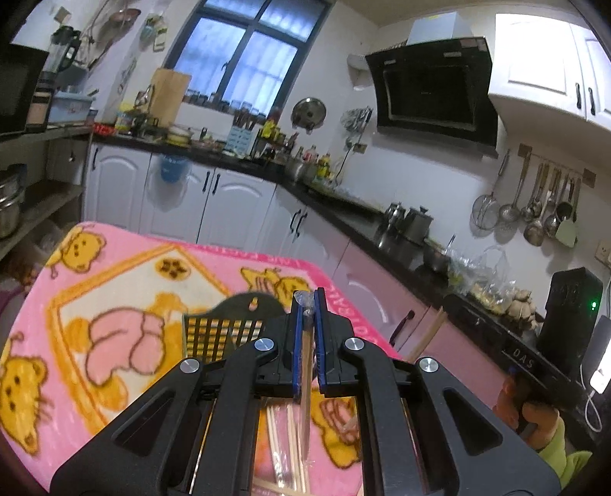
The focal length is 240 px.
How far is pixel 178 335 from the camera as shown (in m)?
0.340

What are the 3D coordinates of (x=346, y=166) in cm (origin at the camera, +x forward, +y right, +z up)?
(180.0, 32.5, 65.0)

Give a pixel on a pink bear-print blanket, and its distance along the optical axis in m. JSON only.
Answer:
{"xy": [124, 306], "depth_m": 0.326}

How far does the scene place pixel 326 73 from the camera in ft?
5.630

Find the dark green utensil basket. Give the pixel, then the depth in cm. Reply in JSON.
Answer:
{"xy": [222, 331], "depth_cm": 27.7}

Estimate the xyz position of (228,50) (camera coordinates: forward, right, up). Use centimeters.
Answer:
(141.5, -65.4, 167.4)

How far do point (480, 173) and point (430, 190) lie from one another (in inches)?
12.41

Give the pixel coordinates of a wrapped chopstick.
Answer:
(305, 387)

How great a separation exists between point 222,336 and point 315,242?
2.514ft

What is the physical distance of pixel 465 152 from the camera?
3.146ft

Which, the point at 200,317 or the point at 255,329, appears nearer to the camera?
the point at 200,317

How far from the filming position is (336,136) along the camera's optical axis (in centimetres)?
195.3

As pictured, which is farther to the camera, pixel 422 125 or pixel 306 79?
pixel 306 79

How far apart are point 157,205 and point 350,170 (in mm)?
1390

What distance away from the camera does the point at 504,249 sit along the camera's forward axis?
0.760 metres

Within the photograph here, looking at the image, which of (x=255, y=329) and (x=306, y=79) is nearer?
(x=255, y=329)

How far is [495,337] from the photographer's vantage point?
0.421 ft

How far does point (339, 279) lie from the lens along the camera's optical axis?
847 millimetres

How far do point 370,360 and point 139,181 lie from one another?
1485 mm

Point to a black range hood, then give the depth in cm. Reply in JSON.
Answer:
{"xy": [432, 94], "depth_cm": 92.6}

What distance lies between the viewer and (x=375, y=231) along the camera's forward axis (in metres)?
0.897
